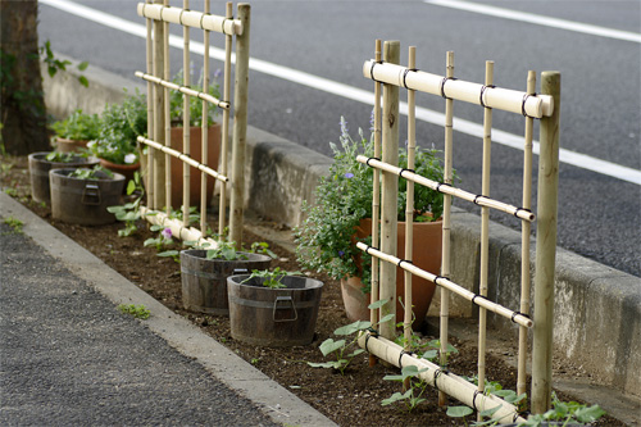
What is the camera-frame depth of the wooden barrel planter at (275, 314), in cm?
742.5
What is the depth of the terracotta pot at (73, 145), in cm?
1225.4
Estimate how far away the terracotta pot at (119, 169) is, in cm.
1169.7
